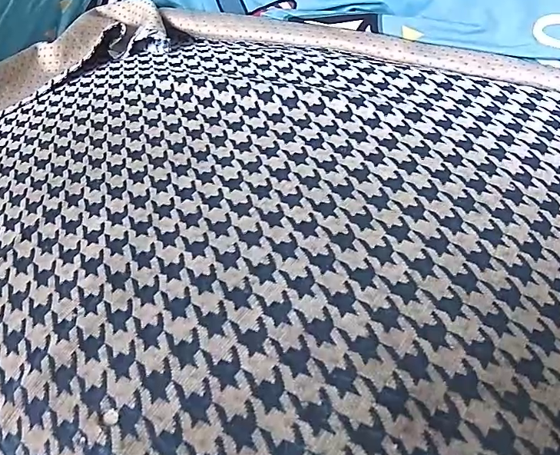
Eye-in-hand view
Of the spot at pixel (23, 366) and the spot at pixel (87, 227), which lies nearer to the camera? Answer in JSON. Answer: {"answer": "spot at pixel (23, 366)"}
How much more remote from the camera is the spot at pixel (488, 52) than the spot at pixel (539, 337) in meters? Answer in JSON. Answer: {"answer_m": 0.254}
Depth estimate for the spot at pixel (28, 1), please. Answer in meters. Answer in JSON. Answer: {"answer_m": 0.602}
Can you tell how much farther the camera is from the spot at pixel (444, 129) than from the spot at pixel (57, 327) in meters? Answer in JSON. Answer: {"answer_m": 0.122}
